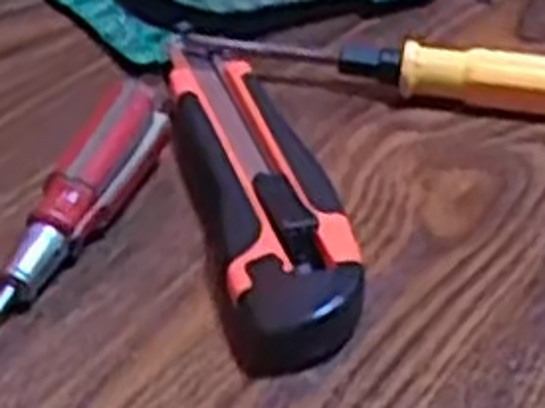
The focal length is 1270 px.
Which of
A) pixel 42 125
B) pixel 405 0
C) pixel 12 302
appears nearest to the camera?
pixel 12 302

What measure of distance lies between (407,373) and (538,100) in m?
0.135

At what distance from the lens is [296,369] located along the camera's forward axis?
0.354 metres

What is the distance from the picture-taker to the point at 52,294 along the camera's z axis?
37.5 centimetres

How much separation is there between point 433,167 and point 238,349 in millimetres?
111

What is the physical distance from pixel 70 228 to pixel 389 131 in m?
0.126

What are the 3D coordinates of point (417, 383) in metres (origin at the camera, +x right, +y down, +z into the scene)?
(0.040, 0.050, 0.353)

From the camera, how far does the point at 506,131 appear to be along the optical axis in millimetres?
447

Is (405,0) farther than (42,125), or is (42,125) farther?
(405,0)

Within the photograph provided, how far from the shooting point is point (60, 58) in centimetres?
47.9

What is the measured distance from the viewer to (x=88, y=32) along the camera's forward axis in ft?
1.610

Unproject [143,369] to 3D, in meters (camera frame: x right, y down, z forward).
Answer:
(-0.035, 0.046, 0.356)

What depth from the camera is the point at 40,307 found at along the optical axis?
370mm

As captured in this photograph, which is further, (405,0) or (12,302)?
(405,0)

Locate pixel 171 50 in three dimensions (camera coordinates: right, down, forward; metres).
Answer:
(-0.037, -0.056, 0.468)

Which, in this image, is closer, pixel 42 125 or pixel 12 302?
pixel 12 302

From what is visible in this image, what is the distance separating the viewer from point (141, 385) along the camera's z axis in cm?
35.2

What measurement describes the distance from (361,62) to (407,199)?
0.215 ft

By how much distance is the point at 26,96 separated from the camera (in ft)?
1.497

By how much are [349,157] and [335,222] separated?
2.51 inches

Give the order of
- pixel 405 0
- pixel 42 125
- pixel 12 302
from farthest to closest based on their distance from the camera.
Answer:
pixel 405 0 > pixel 42 125 > pixel 12 302

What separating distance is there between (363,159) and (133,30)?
0.110 meters

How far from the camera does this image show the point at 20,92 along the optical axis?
1.505 feet
